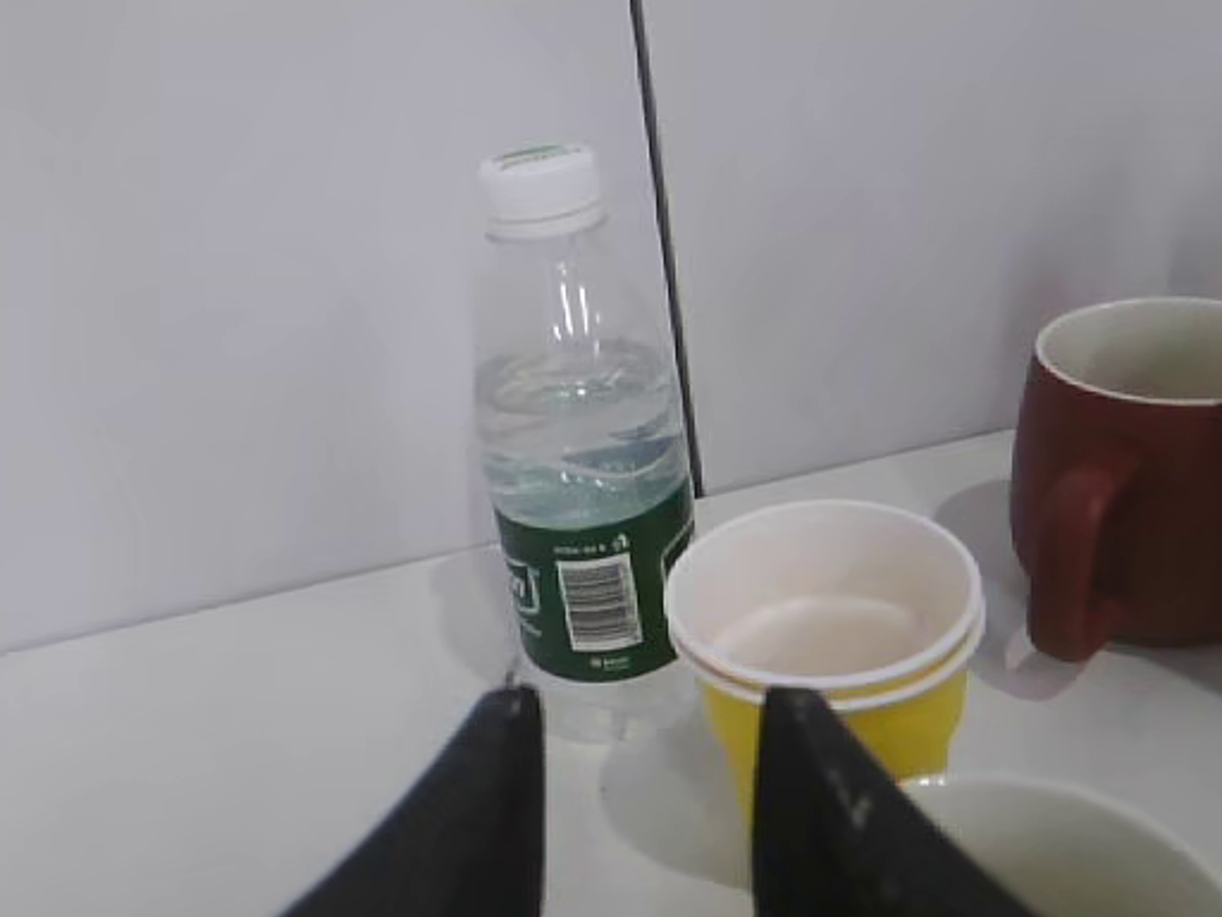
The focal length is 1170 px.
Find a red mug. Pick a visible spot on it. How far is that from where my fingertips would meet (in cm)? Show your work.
Where the fingertips would meet: pixel (645, 804), depth ≈ 12.0 cm
Red mug: pixel (1168, 464), depth ≈ 32.4 cm
Ahead = object depth - fingertip depth = 32.4 - 12.0 = 20.4 cm
Right of the fingertips ≈ 14.8 cm
Down from the fingertips ≈ -3.3 cm
Distance = √(ahead² + right² + down²) = √(20.4² + 14.8² + (-3.3)²) = 25.4 cm
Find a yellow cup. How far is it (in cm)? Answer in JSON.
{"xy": [838, 645], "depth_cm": 29.5}
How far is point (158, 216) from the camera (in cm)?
38.8
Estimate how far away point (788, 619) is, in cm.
30.3
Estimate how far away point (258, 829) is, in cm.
34.1
